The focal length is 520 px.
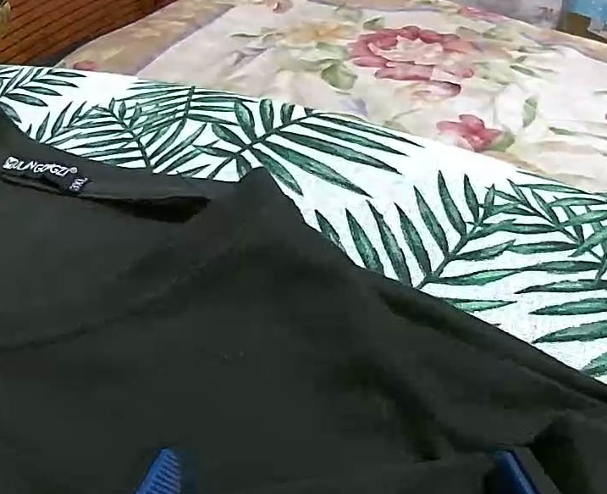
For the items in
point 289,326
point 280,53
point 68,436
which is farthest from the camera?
point 280,53

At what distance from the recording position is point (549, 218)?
17.8cm

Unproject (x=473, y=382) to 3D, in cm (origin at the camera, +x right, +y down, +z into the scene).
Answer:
(4.3, 3.3, 12.3)

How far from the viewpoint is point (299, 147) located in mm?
211

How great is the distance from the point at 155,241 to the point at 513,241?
0.117 m

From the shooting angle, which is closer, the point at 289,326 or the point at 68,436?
the point at 68,436

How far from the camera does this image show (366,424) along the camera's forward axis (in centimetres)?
11.6

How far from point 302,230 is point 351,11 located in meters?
1.033

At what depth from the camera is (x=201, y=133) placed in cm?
22.1

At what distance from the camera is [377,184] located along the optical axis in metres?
0.193

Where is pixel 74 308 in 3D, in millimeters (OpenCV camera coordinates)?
(-64, 15, 135)

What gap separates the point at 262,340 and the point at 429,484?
54 millimetres

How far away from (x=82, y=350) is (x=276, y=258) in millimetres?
58

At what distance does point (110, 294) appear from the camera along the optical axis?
0.455 feet

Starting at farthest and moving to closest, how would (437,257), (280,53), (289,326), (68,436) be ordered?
(280,53) → (437,257) → (289,326) → (68,436)

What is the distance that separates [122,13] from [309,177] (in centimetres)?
111.9

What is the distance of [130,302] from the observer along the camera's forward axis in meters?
0.137

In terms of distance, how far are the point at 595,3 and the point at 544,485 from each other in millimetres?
1725

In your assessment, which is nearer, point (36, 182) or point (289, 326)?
point (289, 326)

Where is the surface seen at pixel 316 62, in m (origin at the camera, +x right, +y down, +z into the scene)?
(0.018, -0.316, 0.859)

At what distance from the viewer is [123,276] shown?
143 mm

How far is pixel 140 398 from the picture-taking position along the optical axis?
4.67 inches

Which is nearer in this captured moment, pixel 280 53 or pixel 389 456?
pixel 389 456
